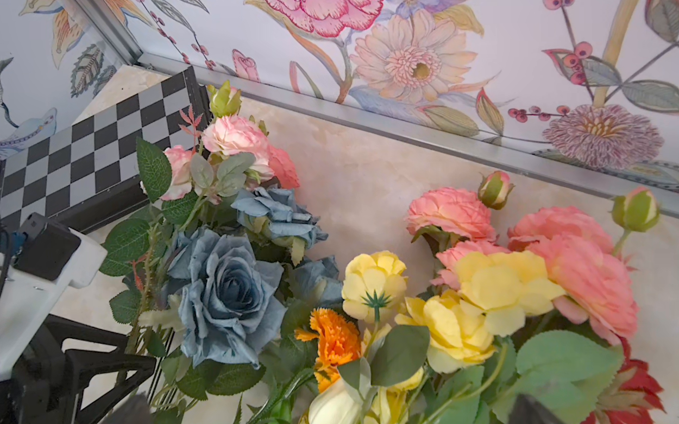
distance from camera to the surface at (544,321)?
Options: 45.2 cm | 22.6 cm
Answer: 22.6 cm
Where along the depth axis is the surface at (614,169), counting from the camera?
Options: 37.6 cm | 67.0 cm | 119.3 cm | 21.1 cm
Answer: 37.6 cm
Estimate depth: the surface at (620,357).
Options: 6.7 cm | 20.5 cm | 3.9 cm | 11.8 cm
Answer: 20.5 cm
Between the surface at (660,263) and the surface at (473,322), which is nearer the lens?
Options: the surface at (660,263) | the surface at (473,322)
Answer: the surface at (473,322)
Estimate the camera's range to the surface at (132,82).
Options: 229.1 cm | 116.6 cm | 30.2 cm | 59.4 cm
Answer: 59.4 cm
Report the depth value at the surface at (432,407).
Options: 23.4 cm | 8.3 cm | 13.9 cm
Answer: 23.4 cm
How far does the surface at (660,263) sit from the surface at (432,407)?
Options: 24.2 cm | 11.8 cm | 49.4 cm
Answer: 24.2 cm
How far is the surface at (544,321) located from the surface at (132,82)?
Options: 28.3 cm | 42.9 cm | 18.7 cm | 65.0 cm
Answer: 65.0 cm
